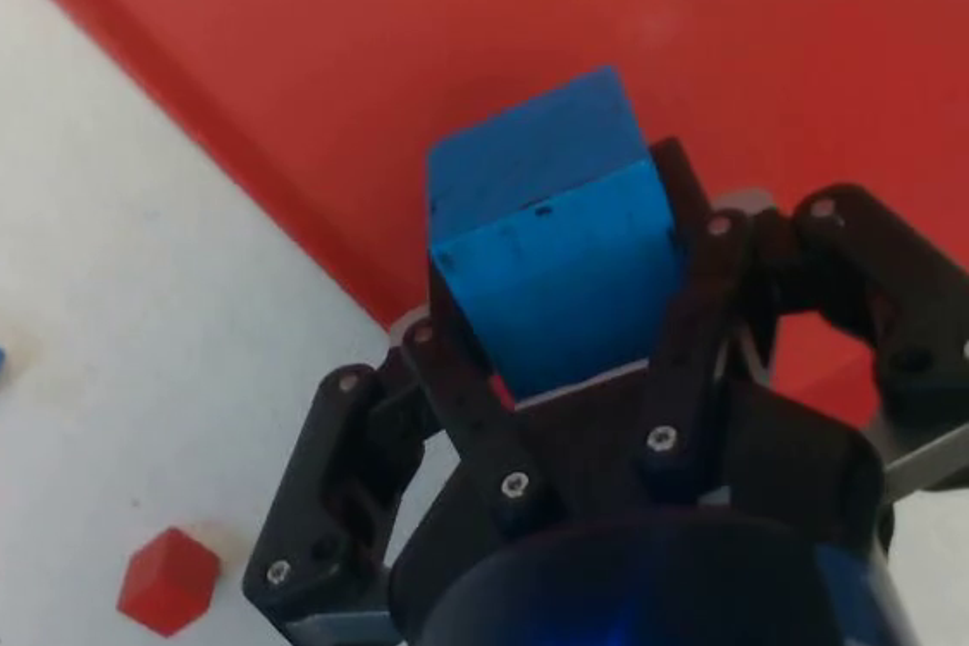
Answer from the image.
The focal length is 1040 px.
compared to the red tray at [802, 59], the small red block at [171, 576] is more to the left in this shot.
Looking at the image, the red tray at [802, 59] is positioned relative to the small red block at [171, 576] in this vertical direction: up.
